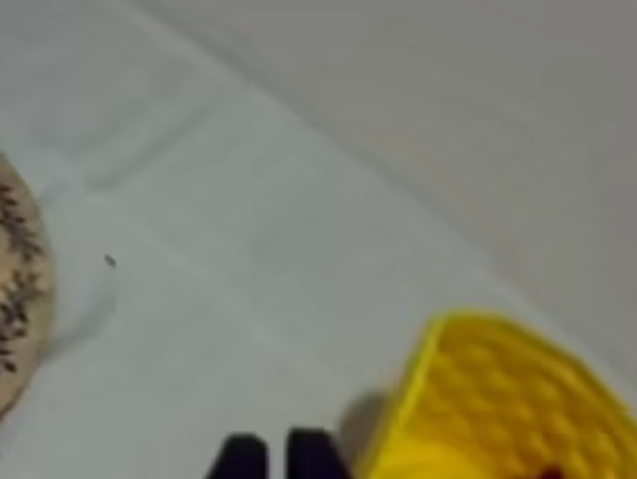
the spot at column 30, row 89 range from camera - 56.9 cm
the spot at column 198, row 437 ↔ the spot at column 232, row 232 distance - 15.8 cm
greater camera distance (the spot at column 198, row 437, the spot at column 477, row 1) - the spot at column 477, row 1
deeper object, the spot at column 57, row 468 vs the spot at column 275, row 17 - the spot at column 275, row 17
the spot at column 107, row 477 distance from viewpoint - 41.1 cm
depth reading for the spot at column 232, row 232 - 56.9 cm
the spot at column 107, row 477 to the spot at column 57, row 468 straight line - 2.5 cm
